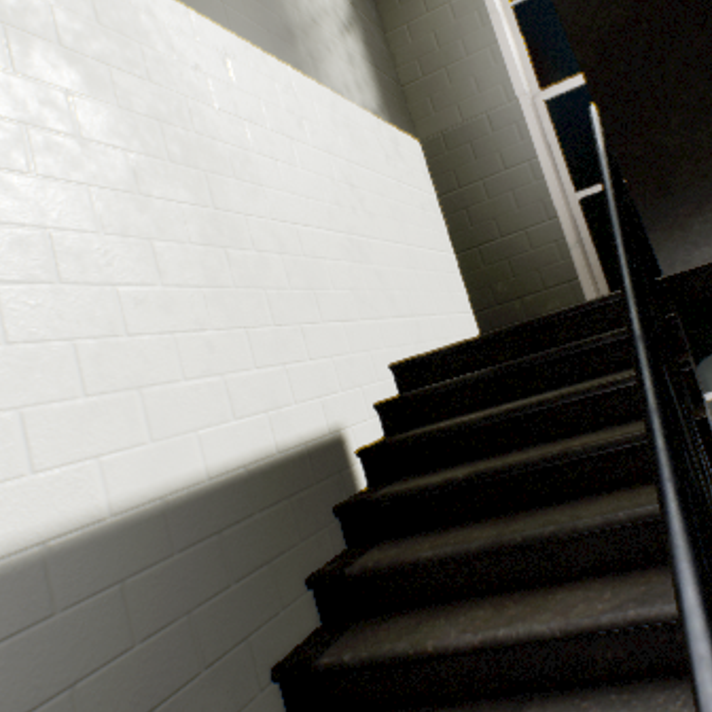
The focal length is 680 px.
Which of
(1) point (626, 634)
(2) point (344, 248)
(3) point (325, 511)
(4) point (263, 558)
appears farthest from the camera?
(2) point (344, 248)

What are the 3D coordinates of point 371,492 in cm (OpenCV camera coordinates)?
(8, 56, 296)

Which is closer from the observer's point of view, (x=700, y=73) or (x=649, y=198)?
(x=700, y=73)

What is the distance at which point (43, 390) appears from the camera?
1.90 metres

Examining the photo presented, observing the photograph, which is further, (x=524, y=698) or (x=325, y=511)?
(x=325, y=511)

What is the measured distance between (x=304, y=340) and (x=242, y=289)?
0.42m

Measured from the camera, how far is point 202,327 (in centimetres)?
251

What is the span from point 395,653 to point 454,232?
12.5 ft

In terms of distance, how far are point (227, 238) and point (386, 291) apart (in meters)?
1.42

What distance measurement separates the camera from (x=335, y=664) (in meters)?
2.25

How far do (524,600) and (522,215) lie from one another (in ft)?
11.7

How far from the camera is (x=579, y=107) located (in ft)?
16.5

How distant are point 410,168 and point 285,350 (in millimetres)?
2648

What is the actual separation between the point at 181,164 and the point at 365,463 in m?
1.53

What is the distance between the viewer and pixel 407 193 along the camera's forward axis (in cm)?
484

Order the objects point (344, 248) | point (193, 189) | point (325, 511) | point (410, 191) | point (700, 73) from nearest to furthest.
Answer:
point (700, 73) → point (193, 189) → point (325, 511) → point (344, 248) → point (410, 191)

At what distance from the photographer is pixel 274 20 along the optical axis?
146 inches

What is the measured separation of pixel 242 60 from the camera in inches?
129

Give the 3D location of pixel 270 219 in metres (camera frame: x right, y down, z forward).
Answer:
(-0.38, -0.64, 3.10)

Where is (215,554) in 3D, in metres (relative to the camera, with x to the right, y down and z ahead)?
(-0.43, 0.60, 2.28)

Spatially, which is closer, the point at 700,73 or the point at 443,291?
the point at 700,73

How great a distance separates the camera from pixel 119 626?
1.93m

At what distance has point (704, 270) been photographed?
3.16 meters
